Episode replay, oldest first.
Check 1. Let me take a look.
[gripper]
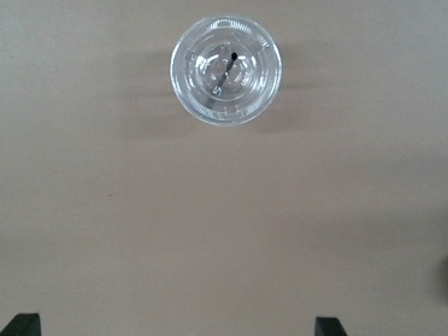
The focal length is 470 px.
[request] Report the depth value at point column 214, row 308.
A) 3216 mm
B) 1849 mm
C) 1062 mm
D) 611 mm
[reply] D
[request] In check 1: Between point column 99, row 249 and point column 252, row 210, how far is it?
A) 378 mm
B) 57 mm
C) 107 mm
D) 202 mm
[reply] D
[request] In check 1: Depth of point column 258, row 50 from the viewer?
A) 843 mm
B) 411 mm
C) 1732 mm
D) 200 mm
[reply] B
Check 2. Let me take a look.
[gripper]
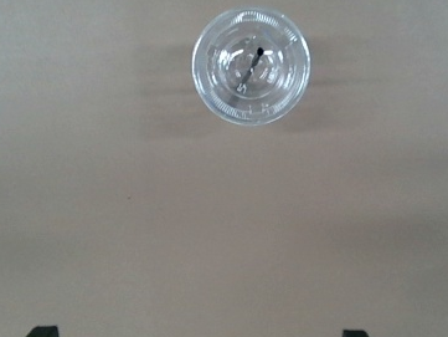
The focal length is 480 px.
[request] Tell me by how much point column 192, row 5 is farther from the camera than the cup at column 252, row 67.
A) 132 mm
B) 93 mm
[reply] A
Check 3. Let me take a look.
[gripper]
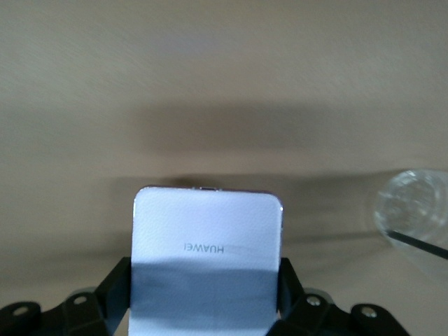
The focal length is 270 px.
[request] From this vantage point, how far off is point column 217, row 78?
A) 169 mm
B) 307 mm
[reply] A
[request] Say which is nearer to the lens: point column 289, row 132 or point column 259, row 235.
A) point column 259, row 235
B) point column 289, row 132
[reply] A
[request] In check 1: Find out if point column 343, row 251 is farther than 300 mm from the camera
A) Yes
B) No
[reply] A
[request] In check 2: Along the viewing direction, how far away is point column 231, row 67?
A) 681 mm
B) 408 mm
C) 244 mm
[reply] B
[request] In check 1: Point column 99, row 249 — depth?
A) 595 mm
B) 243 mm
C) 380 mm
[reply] A
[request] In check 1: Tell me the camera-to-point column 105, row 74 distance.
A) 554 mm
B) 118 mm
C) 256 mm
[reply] A
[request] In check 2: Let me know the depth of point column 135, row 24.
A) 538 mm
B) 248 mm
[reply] A
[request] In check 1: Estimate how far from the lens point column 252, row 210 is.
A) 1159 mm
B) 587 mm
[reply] B
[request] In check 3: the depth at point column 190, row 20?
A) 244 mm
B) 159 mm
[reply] B
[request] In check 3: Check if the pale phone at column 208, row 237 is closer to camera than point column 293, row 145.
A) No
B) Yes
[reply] B
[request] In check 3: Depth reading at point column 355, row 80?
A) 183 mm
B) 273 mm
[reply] A
